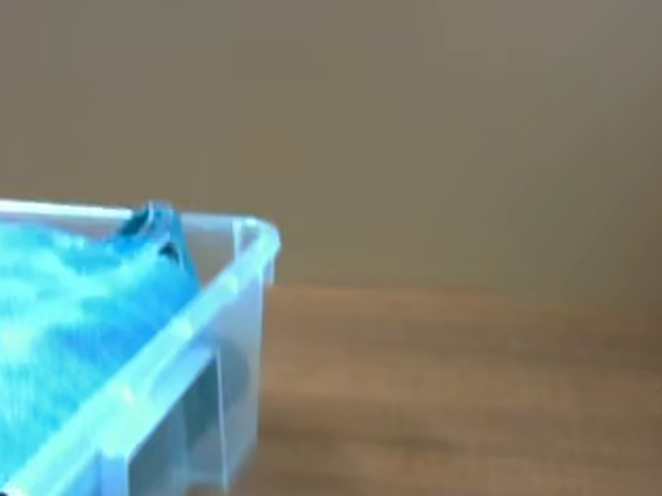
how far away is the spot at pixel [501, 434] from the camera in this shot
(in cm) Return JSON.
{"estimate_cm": 42.6}
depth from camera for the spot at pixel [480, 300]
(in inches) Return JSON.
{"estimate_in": 24.1}
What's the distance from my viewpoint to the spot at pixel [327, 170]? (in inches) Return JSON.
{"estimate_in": 23.9}
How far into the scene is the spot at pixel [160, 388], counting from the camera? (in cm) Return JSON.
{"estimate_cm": 28.0}
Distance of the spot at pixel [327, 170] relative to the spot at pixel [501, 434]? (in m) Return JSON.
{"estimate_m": 0.283}
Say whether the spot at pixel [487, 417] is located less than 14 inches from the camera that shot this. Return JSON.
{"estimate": false}
